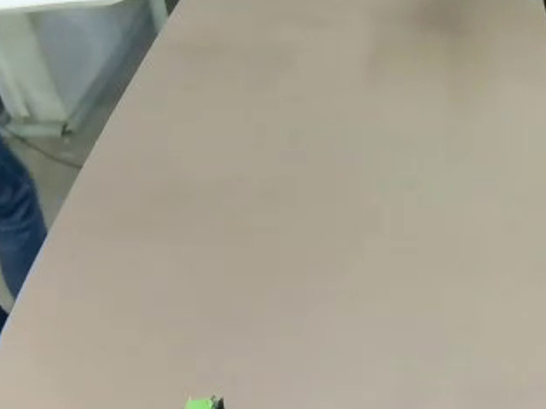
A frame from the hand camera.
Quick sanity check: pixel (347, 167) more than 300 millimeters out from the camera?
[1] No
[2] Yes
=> 2
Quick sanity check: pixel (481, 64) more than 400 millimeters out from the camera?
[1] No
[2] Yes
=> 2
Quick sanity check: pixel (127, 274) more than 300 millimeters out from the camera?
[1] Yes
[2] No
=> 1
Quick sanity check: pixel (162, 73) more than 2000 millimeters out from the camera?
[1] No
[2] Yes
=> 1
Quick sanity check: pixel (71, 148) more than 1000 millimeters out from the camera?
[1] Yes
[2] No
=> 1
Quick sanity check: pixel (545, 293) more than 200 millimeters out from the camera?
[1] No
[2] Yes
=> 2
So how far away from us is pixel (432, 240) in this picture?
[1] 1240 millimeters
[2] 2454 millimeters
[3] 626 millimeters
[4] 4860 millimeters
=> 3
